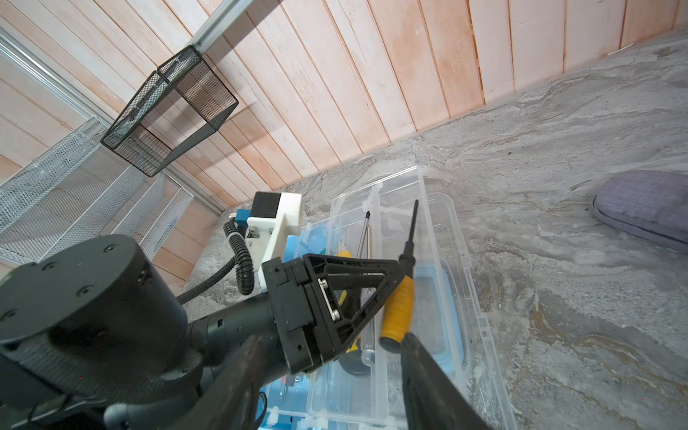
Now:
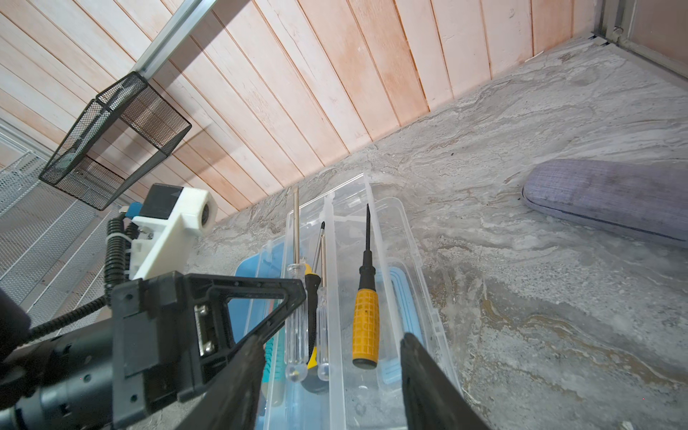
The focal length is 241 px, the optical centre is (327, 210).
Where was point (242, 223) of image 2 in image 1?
hidden
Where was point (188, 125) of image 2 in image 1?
[235, 101]
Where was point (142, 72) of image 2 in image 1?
[197, 46]
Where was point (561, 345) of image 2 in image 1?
[623, 370]
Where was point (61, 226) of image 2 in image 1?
[116, 188]
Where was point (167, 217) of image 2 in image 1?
moved
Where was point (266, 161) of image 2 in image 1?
[305, 143]
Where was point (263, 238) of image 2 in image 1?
hidden
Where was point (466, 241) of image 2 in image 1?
[519, 247]
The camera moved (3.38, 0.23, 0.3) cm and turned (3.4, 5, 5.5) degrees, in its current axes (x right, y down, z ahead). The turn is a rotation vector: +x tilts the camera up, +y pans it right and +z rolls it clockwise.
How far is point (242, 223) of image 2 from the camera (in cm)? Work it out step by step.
In image 1: hidden, so can't triangulate
Depth by eye ≈ 70.4 cm
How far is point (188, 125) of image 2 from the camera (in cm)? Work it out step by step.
In image 1: (235, 101)
Lens distortion: small, but non-square pixels can throw off triangulation
Depth by eye ≈ 54.3 cm
